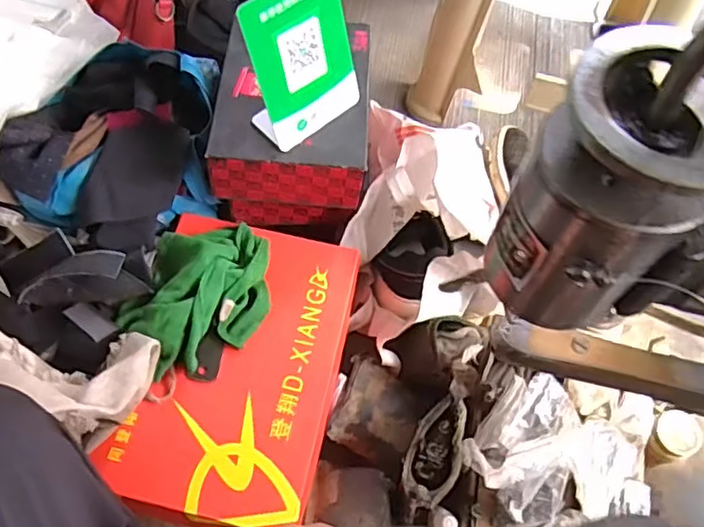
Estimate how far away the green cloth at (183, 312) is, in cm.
64.0
